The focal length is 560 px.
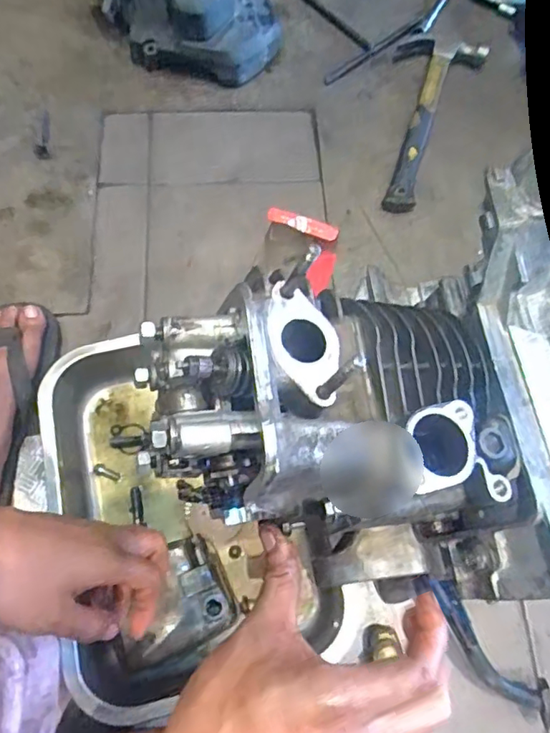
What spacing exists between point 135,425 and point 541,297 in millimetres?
472

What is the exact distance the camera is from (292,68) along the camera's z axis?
820mm

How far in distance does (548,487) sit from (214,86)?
73.9 centimetres

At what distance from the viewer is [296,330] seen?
0.851 ft

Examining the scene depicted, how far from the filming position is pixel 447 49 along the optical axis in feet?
2.744

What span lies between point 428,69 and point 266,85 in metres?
0.242

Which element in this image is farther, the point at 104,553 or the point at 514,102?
the point at 514,102

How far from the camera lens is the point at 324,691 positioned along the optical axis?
257 mm

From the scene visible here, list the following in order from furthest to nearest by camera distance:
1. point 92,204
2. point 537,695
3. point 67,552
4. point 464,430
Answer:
point 92,204 > point 537,695 > point 67,552 > point 464,430

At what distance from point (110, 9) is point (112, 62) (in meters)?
0.068

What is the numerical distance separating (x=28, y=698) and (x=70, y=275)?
450mm

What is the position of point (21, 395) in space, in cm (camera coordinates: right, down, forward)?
(-28.9, 3.3, 63.4)

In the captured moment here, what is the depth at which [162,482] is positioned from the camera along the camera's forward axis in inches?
24.39

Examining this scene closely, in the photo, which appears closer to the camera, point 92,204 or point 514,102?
point 92,204

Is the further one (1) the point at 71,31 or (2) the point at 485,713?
(1) the point at 71,31

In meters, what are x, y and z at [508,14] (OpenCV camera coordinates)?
(0.377, -0.568, 0.897)

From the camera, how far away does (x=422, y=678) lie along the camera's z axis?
261mm

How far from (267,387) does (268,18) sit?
2.551 ft

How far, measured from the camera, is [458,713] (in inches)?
21.73

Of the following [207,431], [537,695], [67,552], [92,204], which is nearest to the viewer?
[207,431]

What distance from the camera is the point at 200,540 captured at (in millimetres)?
589

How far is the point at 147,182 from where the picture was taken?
72.5cm

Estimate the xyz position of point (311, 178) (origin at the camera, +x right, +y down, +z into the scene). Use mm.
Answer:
(49, -254, 750)
